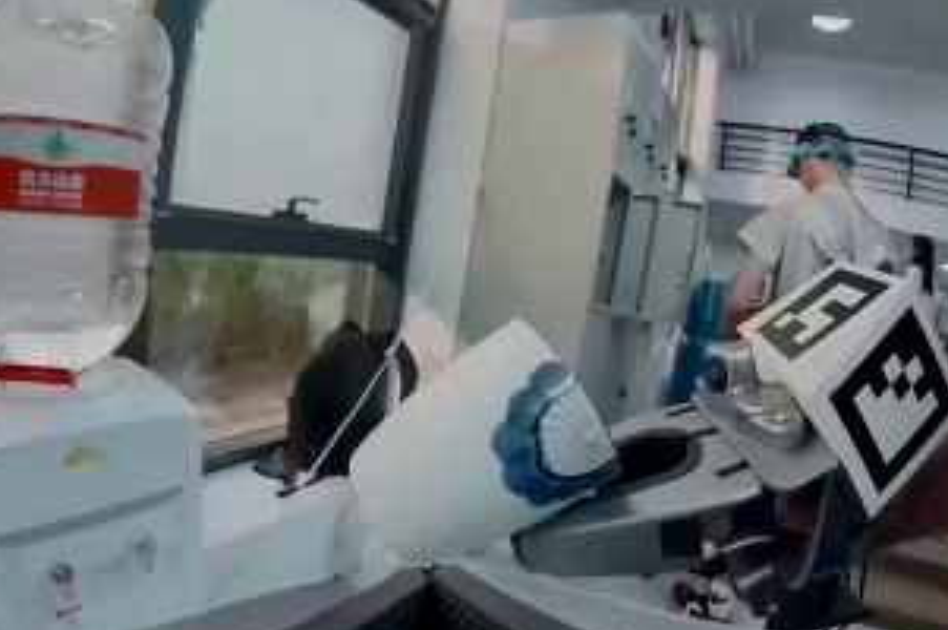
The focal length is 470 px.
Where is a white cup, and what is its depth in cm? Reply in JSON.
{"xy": [502, 442], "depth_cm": 16.6}
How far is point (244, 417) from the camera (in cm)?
145.8
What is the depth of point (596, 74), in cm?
125.9
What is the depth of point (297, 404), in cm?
131.2
